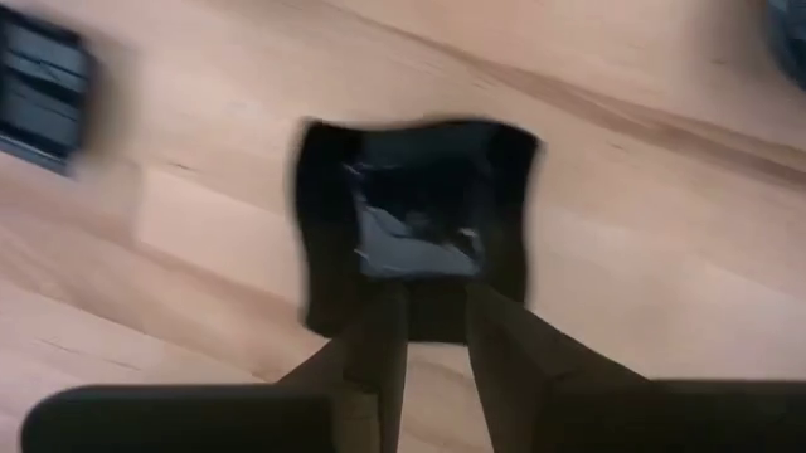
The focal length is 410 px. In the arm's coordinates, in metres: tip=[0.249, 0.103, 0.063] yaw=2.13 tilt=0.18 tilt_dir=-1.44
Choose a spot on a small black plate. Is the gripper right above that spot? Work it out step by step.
Small black plate: at (416, 215)
Going straight down, the gripper lands at: (450, 225)
Error right in the picture ≈ -0.014 m
Error up in the picture ≈ 0.004 m
Picture right, in the arm's axes = (cos(yaw), sin(yaw)) = (cos(2.13), sin(2.13)) = (-0.531, 0.848)
Picture up, in the arm's axes = (-sin(yaw), cos(yaw)) = (-0.848, -0.531)
Move = error right · picture right + error up · picture up = -0.014 · (-0.531, 0.848) + 0.004 · (-0.848, -0.531) = (0.004, -0.014) m
New position = tip + move = (0.249, 0.103) + (0.004, -0.014) = (0.253, 0.089) m
Length of the move = √(0.004² + (-0.014)²) = 0.015 m
Lined up (within 0.02 m)? 0.015 < 0.02, so yes
